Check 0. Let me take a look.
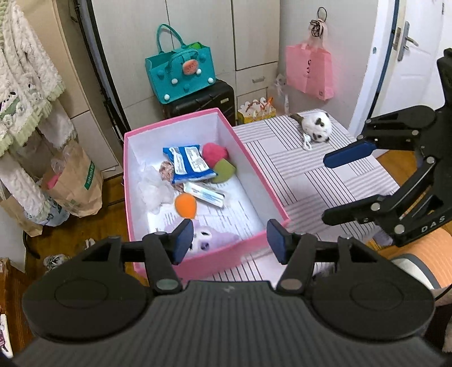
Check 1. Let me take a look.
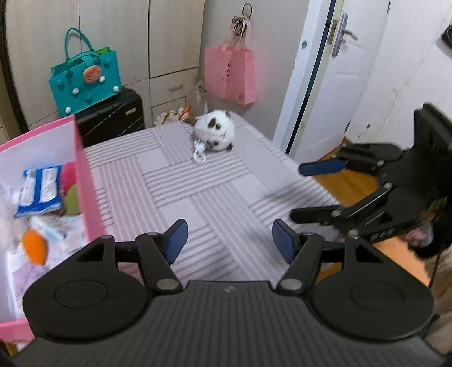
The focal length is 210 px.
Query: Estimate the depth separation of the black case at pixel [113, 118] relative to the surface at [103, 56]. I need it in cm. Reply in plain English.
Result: The black case at pixel [113, 118] is farther from the camera than the surface at [103, 56] by 15.2 cm.
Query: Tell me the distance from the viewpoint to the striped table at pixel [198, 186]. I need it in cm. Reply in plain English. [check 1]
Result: Relative to the camera, the striped table at pixel [198, 186] sits at a depth of 33.3 cm.
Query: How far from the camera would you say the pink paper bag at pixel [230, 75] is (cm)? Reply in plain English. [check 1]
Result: From the lens, the pink paper bag at pixel [230, 75] is about 92.4 cm away.
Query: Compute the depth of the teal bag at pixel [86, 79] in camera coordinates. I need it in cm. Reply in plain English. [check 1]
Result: Measured from the camera, the teal bag at pixel [86, 79] is 58.7 cm away.
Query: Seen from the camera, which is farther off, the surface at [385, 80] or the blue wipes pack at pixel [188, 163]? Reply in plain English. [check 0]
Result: Between the blue wipes pack at pixel [188, 163] and the surface at [385, 80], the one that lies farther from the camera is the surface at [385, 80].
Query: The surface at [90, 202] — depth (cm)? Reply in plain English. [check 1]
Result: The depth of the surface at [90, 202] is 19.7 cm.
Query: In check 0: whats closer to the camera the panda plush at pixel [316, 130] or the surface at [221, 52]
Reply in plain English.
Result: Of the surface at [221, 52] and the panda plush at pixel [316, 130], the one nearer the lens is the panda plush at pixel [316, 130].
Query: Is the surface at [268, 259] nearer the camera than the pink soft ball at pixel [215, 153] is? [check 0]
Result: yes
